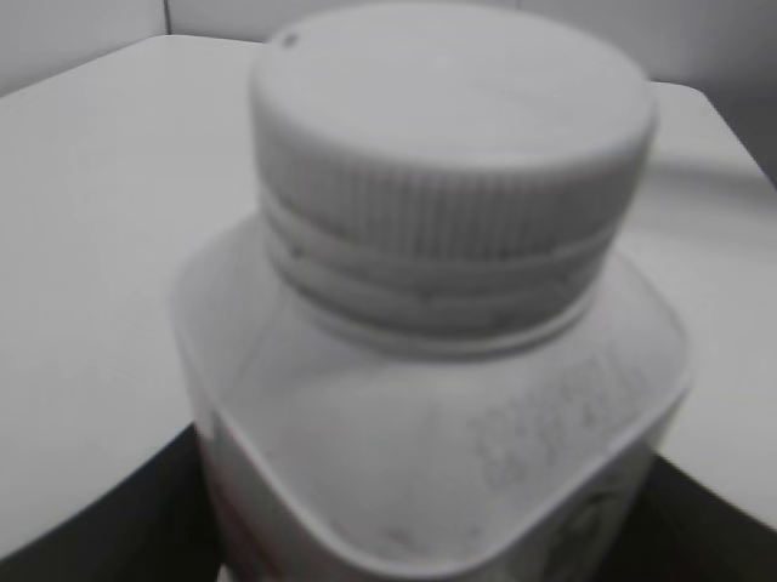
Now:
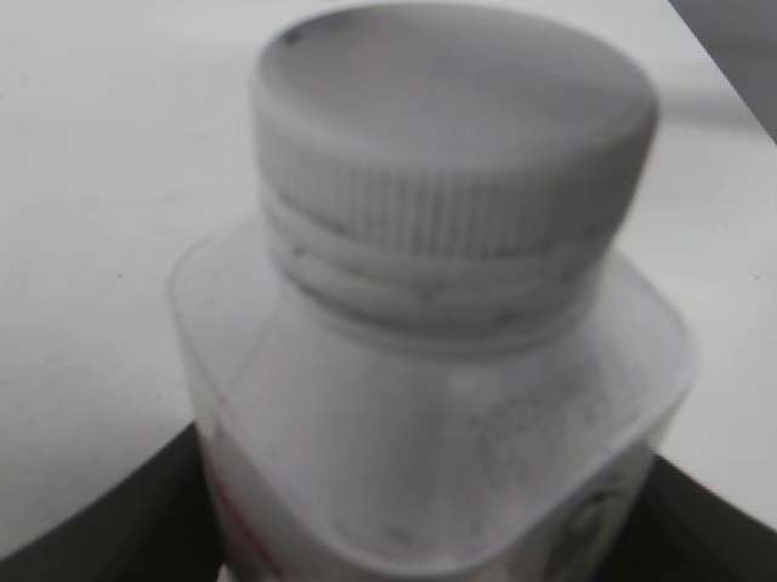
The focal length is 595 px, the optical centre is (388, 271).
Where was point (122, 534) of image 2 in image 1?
on the gripper
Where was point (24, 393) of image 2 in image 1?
hidden
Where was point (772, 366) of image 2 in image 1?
out of view
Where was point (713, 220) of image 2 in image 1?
[775, 340]
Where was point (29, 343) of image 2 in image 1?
[144, 428]
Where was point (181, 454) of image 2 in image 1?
on the gripper
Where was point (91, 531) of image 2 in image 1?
on the gripper
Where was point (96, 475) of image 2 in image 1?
hidden
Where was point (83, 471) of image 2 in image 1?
hidden
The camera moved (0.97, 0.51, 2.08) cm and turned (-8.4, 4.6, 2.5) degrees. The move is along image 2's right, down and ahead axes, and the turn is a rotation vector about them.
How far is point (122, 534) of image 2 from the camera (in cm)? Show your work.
Match in image 1: it moves with the camera, so can't triangulate
Depth ≈ 7.6 cm
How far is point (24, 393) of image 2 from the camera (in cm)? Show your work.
Match in image 1: hidden, so can't triangulate
Depth ≈ 15.7 cm
